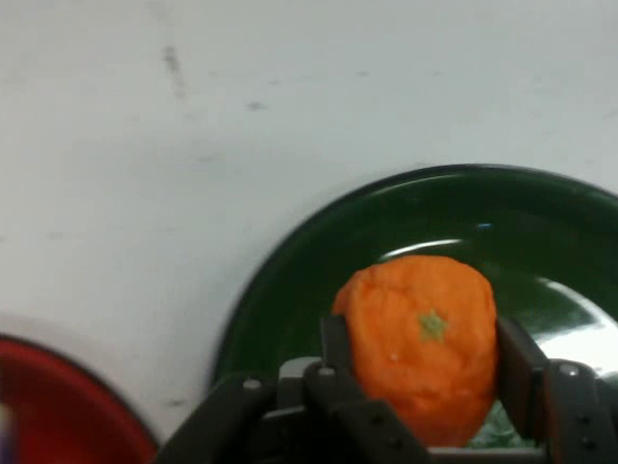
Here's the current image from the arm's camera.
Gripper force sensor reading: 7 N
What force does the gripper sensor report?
The gripper sensor reports a force of 7 N.
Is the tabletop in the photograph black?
No, the tabletop is white.
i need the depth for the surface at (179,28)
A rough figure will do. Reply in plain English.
By my estimate, the surface at (179,28) is 376mm from the camera.
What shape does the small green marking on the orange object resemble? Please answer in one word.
Star
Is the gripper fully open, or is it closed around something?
Closed around an object
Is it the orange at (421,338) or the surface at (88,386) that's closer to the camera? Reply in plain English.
Weighing the orange at (421,338) against the surface at (88,386) for camera distance, the nearer is the orange at (421,338).
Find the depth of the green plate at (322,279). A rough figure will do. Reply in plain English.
Relative to the camera, the green plate at (322,279) sits at a depth of 280mm.
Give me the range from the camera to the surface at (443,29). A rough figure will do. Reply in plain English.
Measured from the camera, the surface at (443,29) is 357mm away.
